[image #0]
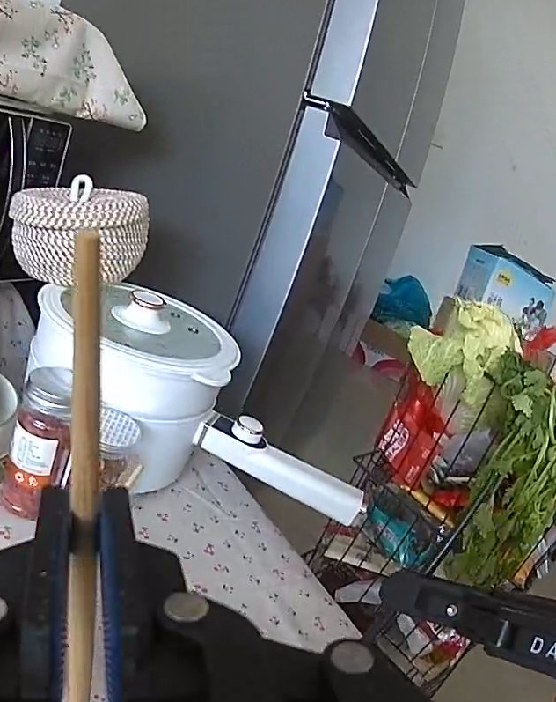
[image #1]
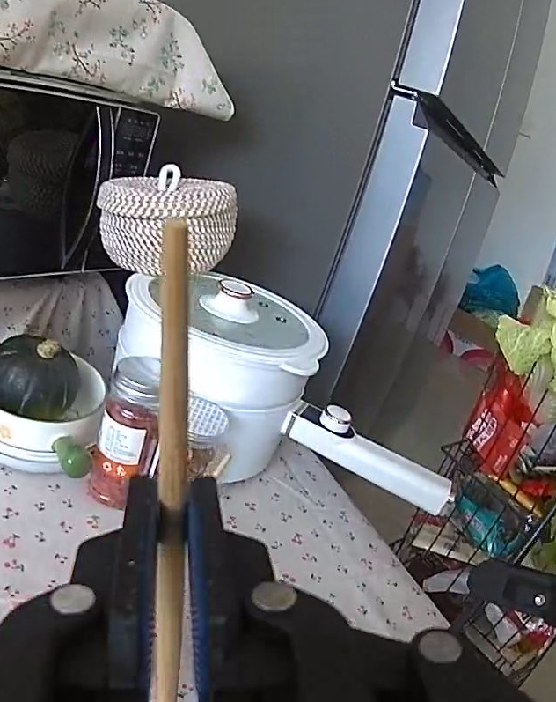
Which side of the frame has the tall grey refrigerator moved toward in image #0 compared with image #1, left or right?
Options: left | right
left
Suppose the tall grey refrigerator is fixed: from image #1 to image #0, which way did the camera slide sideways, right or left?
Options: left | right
right
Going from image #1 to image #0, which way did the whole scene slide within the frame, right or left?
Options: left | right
left
